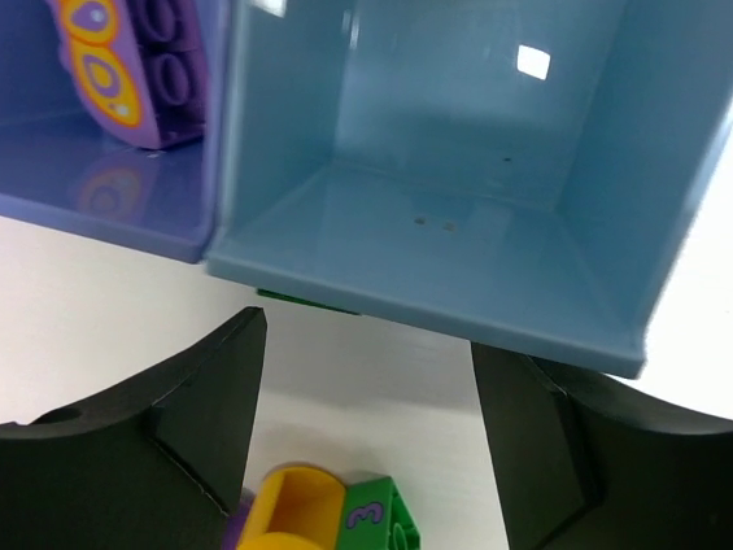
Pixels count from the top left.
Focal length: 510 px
Input: Does the light blue bin @ (471,122) appear on the left or right relative to the tool tip?
Output: right
Input: Forward gap along the gripper's axis between gripper tips and the light blue bin @ (471,122) in cm? Leave out the unit.
Output: 3.7
